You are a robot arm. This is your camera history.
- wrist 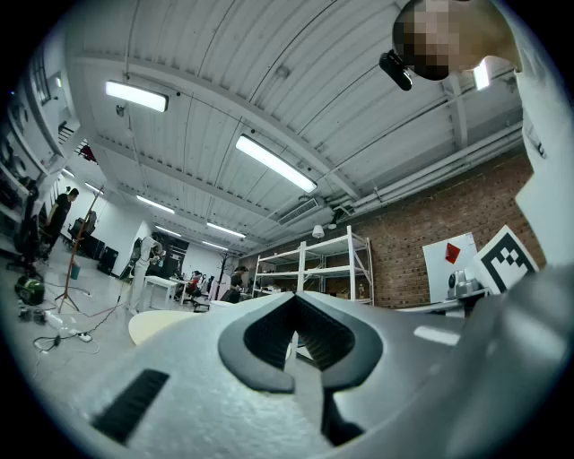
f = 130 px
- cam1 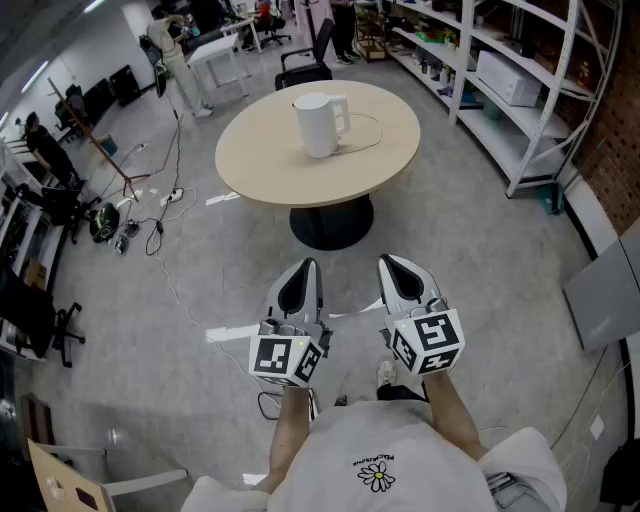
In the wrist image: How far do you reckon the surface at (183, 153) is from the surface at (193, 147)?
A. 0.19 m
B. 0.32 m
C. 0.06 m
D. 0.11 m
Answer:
B
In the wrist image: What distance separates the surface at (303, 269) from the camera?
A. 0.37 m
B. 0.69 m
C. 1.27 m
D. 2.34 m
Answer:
D
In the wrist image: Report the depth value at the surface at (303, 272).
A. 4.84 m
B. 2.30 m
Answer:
B
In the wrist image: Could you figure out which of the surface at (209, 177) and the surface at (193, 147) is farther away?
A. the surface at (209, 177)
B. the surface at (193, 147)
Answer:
A
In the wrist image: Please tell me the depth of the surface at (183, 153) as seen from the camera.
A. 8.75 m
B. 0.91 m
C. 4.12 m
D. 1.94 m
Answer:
D
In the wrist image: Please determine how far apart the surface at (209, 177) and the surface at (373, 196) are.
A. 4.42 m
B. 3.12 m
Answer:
B
